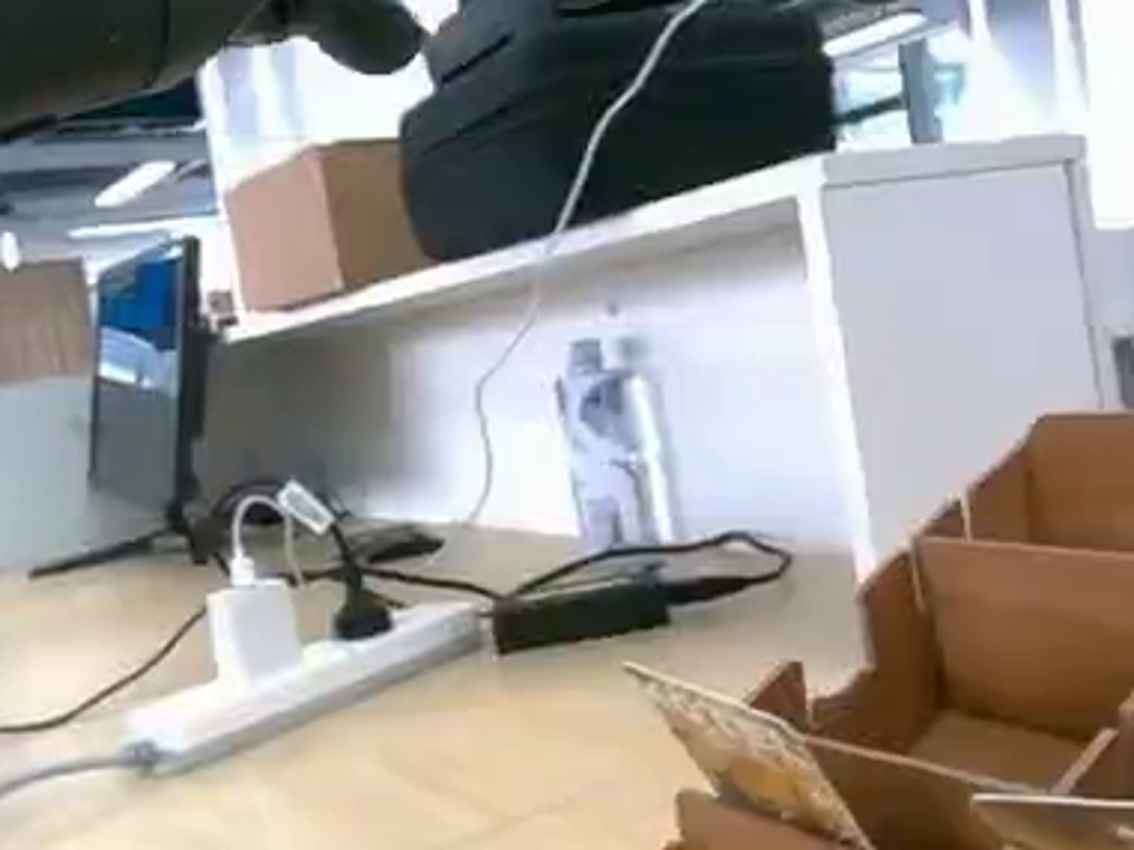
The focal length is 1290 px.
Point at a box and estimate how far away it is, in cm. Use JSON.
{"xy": [323, 237], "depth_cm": 100.1}
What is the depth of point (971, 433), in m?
0.638
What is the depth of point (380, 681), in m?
0.723
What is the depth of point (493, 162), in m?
0.752
